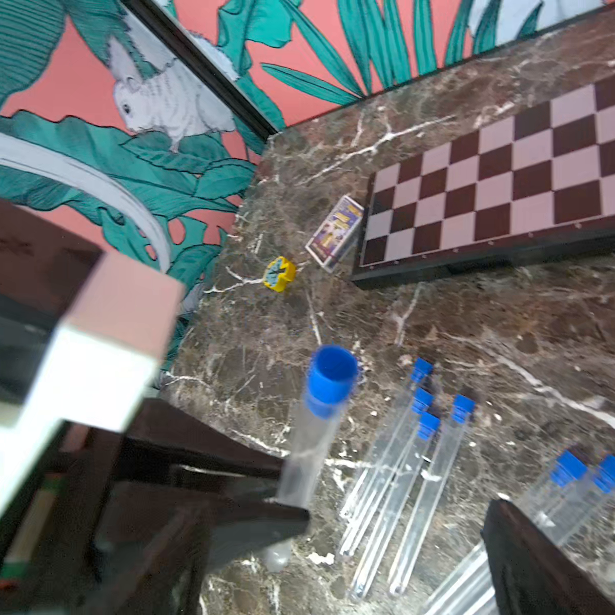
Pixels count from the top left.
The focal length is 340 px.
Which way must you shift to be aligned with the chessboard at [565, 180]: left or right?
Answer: Right
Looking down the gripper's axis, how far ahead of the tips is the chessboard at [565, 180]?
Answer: 23.6 cm
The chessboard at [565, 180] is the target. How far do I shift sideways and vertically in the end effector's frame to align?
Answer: Right 17.9 cm; up 5.5 cm
